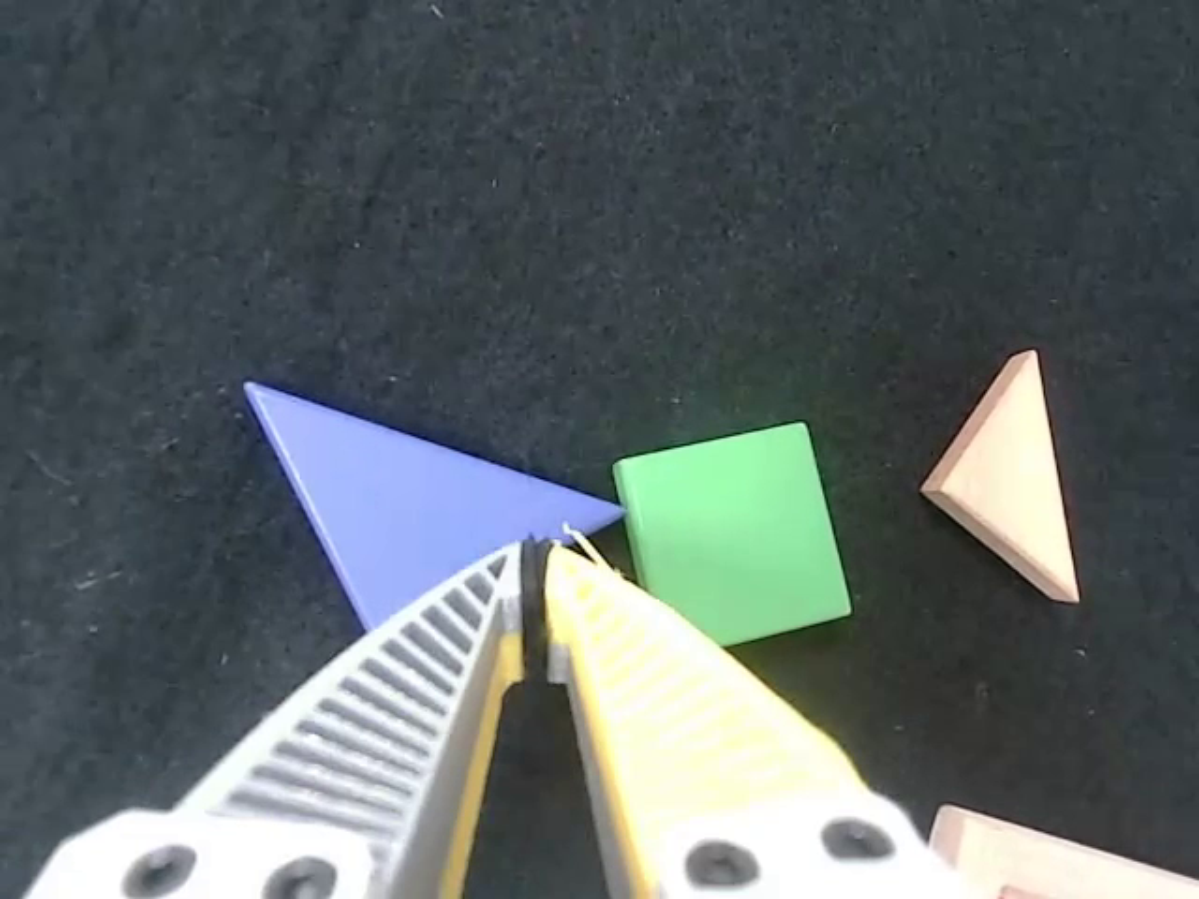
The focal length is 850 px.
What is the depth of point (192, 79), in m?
0.150
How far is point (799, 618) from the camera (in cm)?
14.7
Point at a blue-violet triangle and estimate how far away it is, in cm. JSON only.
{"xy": [386, 491], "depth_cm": 14.0}
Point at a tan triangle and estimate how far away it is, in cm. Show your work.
Location: (1012, 484)
Opposite edges: (927, 497), (1057, 475)
Size in pixels = sqrt((1057 - 927)^2 + (497 - 475)^2) = 132 px
Actual size ≈ 2.5 cm
Distance = focal length * actual size / size in pixels = 850 * 2.5 / 132 = 16.1 cm
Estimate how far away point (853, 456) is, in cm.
16.2
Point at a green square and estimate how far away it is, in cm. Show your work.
Location: (731, 530)
Opposite edges: (708, 440), (755, 638)
Size in pixels = sqrt((755 - 708)^2 + (638 - 440)^2) = 204 px
Actual size ≈ 3.5 cm
Distance = focal length * actual size / size in pixels = 850 * 3.5 / 204 = 14.6 cm
